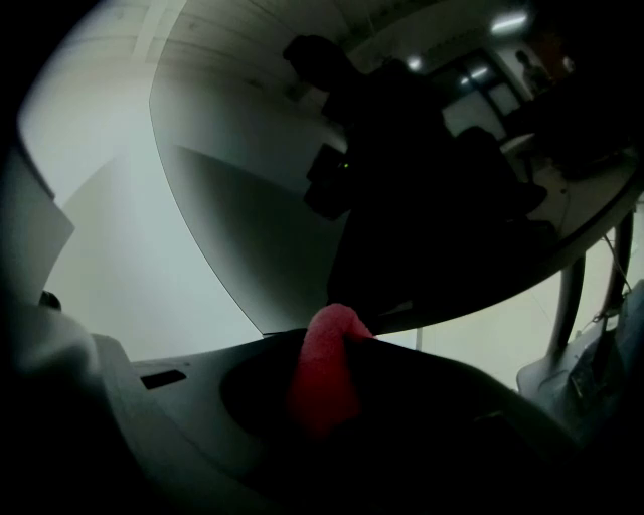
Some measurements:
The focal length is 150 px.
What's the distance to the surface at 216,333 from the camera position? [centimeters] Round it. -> ~27 cm
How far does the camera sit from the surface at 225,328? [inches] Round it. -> ~11 in
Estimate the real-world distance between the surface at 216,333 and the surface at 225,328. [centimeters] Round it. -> ~2 cm
